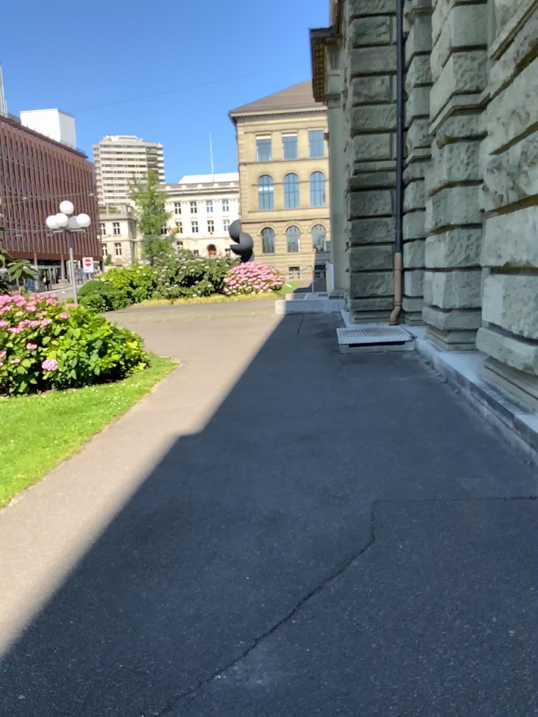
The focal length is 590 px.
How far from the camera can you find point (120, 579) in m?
2.87

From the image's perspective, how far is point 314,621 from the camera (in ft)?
8.11

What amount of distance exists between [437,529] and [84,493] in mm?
2318

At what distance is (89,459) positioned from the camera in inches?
187

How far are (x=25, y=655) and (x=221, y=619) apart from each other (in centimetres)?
79

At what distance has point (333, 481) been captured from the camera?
3949 millimetres

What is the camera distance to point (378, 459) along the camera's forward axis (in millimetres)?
4312

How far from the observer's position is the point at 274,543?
10.3 ft

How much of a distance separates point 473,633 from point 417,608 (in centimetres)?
26

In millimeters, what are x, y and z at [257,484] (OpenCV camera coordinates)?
(-67, 898, 3963)

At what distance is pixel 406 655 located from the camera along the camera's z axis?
2.23m

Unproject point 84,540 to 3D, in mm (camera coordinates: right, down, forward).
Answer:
(-1029, 1064, 3311)

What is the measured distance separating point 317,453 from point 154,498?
1.30 m

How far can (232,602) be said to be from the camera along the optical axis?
104 inches

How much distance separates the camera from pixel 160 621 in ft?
8.28

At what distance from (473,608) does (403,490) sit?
49.9 inches

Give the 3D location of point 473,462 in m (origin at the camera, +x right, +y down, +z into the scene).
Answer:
(1.45, 0.78, 4.15)
